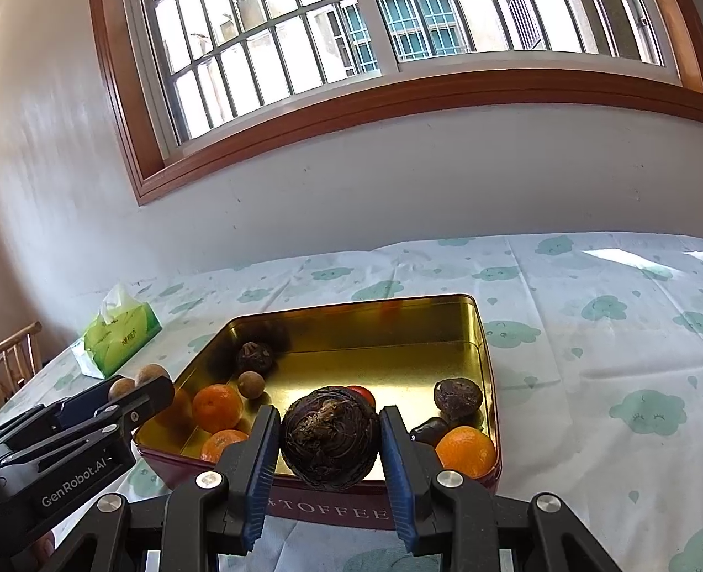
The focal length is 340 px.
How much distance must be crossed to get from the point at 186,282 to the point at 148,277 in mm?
432

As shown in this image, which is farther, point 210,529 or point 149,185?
point 149,185

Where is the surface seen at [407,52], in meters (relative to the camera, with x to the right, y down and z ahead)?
(0.144, -0.572, 0.679)

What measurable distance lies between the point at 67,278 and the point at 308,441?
1766 mm

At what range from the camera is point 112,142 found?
2.613 ft

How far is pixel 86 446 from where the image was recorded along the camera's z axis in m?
0.088

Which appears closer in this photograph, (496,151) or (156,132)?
(496,151)

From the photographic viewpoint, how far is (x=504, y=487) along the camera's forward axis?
15.4cm

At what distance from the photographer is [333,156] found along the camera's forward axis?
653 mm

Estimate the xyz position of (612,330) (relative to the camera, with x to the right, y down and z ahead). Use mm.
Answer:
(245, 31, 247)

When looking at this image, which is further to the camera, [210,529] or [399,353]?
[399,353]

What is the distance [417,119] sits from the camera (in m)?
0.572

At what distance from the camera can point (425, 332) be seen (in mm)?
291

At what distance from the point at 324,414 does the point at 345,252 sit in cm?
49.5

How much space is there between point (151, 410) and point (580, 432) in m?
0.259

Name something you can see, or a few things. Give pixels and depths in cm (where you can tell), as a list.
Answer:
- dark wrinkled fruit [331,438]: 9.8 cm
- chair [13,361]

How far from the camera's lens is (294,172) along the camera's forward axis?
0.692 m

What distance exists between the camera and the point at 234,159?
2.329ft
